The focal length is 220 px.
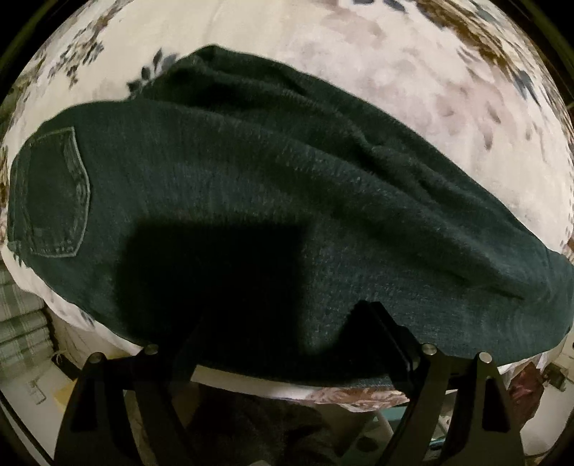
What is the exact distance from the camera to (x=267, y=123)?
0.356 ft

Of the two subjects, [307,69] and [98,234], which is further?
[307,69]

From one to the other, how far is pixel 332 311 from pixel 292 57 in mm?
189

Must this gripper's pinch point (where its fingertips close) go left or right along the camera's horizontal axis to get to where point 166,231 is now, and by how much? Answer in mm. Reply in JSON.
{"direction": "left", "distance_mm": 59}

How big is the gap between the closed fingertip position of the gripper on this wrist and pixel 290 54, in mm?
190

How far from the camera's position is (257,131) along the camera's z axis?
0.098 meters

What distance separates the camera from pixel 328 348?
0.337ft

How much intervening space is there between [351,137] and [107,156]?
0.149m

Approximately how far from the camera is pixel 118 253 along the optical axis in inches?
3.76

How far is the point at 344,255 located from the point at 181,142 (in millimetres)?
103

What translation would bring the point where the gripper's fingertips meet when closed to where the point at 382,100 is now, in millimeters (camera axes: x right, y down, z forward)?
(77, -148, 5)

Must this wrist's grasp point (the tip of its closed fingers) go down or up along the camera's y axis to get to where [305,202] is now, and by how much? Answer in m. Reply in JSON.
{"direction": "up", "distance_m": 0.054}

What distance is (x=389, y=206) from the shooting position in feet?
0.344

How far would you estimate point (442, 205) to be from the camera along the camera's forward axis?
0.124 m

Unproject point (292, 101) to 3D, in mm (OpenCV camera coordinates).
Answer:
(4, -83, 110)

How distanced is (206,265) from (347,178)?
8.0 centimetres

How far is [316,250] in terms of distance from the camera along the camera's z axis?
10.5 cm

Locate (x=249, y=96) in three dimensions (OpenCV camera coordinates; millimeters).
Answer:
(-22, -86, 107)

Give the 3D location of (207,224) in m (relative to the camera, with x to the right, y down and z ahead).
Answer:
(-0.037, -0.008, 0.100)

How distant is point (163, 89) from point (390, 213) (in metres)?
0.163

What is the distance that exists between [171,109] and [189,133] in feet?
0.079

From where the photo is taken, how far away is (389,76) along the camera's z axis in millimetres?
128

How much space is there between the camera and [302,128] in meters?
0.112

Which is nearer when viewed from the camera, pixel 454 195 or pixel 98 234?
pixel 98 234

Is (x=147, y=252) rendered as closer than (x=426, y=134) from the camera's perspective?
Yes
